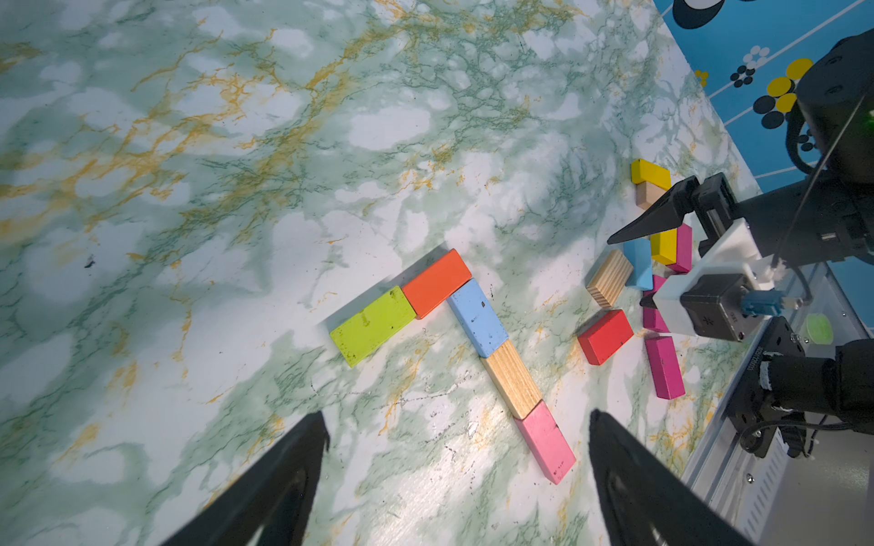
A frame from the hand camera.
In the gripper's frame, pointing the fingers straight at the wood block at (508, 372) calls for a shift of 5 centimeters to the right and 12 centimeters down.
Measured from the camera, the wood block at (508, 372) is 27 centimeters away.
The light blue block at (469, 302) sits 17 centimeters from the gripper's fingertips.
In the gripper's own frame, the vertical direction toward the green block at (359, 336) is down.
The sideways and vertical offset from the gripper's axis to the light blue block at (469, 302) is 2 centimeters to the right and 7 centimeters down.
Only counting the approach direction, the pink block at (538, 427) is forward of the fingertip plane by 11 centimeters.
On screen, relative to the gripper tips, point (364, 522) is lower.
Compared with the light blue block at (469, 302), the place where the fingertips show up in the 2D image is lower.
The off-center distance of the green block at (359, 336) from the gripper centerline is 7 centimeters to the left.
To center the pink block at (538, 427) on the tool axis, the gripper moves 8 centimeters to the right and 16 centimeters down.
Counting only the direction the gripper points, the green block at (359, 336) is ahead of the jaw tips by 12 centimeters.
